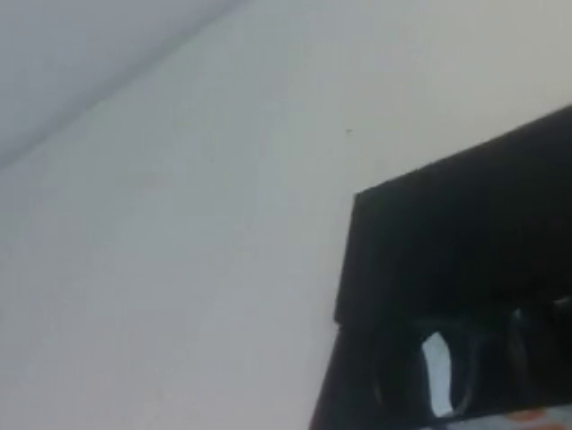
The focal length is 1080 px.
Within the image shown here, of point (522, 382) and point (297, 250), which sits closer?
point (522, 382)

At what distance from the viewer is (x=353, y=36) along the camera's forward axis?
730mm

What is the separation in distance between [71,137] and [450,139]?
0.542m

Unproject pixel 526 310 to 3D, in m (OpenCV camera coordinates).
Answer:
(0.085, 0.034, 0.385)

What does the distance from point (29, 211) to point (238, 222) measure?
35.5 cm

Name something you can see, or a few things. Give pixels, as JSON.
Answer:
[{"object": "glasses", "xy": [486, 355]}]

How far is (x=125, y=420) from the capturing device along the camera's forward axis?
0.617 meters

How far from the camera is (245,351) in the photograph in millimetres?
576

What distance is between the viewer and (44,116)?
104.0cm

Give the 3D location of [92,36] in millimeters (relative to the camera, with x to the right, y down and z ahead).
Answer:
(-174, -160, 964)

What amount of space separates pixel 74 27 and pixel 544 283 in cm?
66.3

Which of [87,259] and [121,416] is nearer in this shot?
[121,416]

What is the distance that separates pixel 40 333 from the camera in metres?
0.776

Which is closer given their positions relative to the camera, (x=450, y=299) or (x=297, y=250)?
(x=450, y=299)

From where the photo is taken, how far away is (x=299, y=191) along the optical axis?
644mm

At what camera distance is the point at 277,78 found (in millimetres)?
774

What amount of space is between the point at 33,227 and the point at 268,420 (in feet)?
1.543

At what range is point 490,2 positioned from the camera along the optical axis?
2.058 feet
